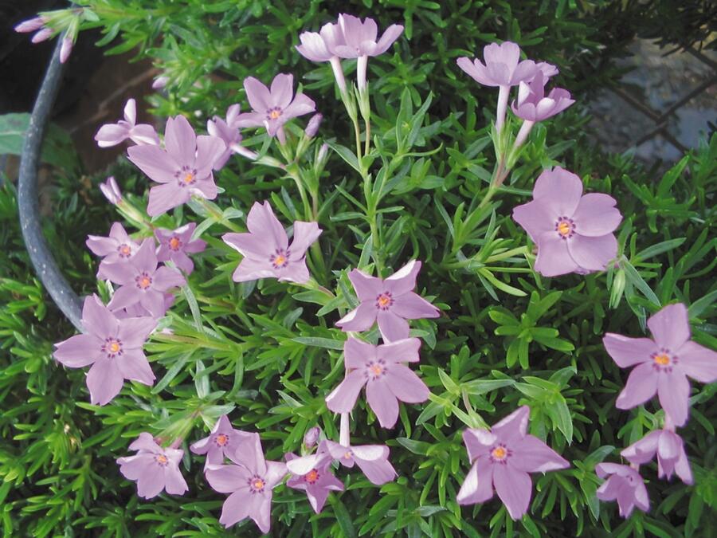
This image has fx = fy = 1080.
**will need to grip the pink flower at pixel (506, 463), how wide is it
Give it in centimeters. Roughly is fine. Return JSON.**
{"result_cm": 2}

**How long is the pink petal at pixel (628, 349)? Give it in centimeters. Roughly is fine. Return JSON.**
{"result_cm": 1}

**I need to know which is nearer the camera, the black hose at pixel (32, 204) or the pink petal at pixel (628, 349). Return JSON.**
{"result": "pink petal"}

